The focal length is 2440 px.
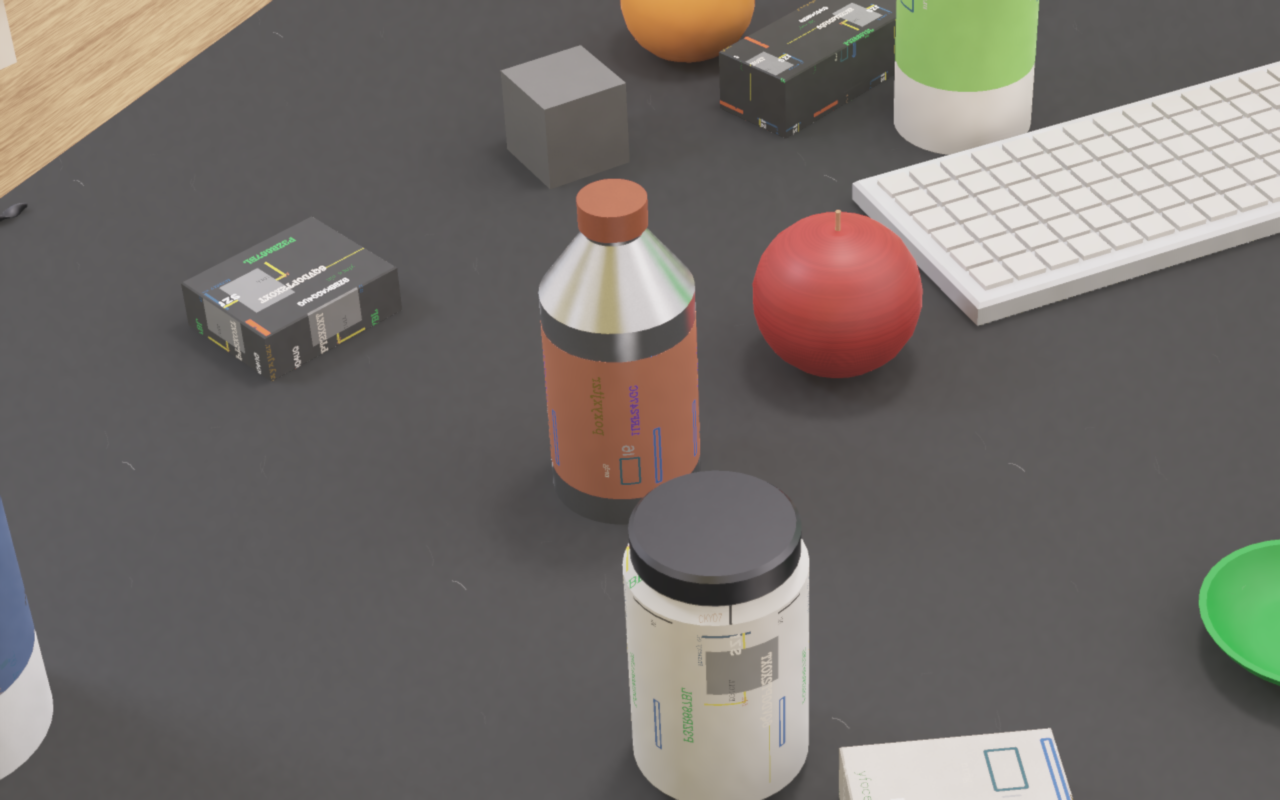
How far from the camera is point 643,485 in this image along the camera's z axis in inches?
42.69

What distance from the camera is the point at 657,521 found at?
910 mm

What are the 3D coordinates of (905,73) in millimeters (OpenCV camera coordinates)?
(144, -178, 1326)

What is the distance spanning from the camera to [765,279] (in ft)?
3.773

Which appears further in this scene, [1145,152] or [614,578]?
[1145,152]

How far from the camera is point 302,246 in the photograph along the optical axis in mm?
1238

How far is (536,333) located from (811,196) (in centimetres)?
18.6

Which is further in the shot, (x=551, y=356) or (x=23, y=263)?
(x=23, y=263)

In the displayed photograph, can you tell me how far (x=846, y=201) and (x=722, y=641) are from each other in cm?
45.6

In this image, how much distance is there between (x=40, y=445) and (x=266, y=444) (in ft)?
0.357

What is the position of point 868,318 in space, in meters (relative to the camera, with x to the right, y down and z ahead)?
(0.106, -0.038, 1.132)

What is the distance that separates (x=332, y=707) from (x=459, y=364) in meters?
0.240

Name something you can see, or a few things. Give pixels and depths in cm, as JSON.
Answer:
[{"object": "box", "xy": [292, 297], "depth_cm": 120.3}, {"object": "jar", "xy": [718, 637], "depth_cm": 89.6}]

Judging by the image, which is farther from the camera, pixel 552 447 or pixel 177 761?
pixel 552 447

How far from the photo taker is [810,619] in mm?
1043

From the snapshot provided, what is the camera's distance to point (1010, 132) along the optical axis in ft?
4.375

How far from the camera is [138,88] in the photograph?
2.711 metres

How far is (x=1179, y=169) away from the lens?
1.282 m
